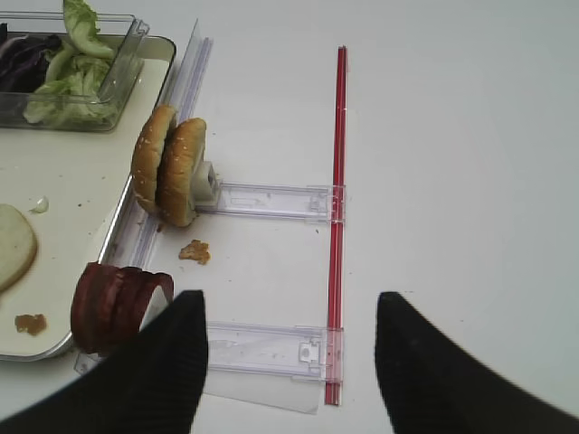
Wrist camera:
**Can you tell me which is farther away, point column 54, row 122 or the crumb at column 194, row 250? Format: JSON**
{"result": "point column 54, row 122"}

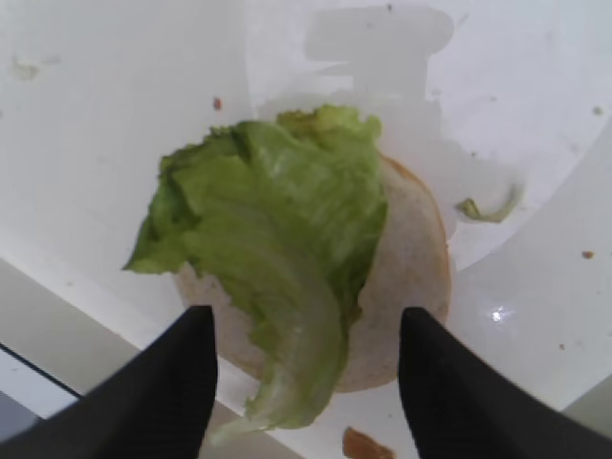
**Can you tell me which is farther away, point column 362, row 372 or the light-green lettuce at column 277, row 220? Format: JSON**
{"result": "point column 362, row 372"}

